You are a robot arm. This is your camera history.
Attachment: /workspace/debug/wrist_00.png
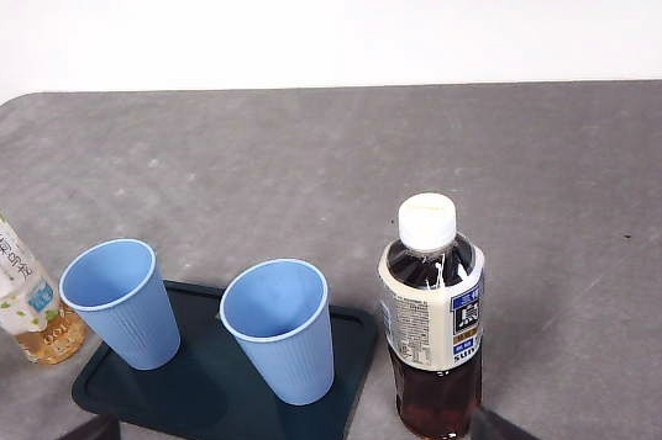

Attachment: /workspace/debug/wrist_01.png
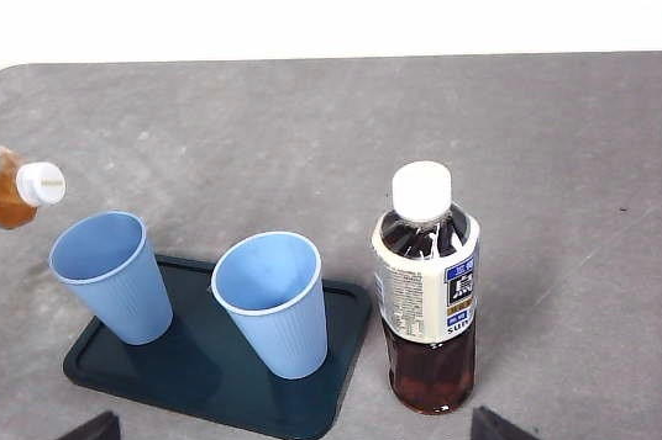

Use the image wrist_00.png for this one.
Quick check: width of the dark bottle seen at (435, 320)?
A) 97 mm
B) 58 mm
B)
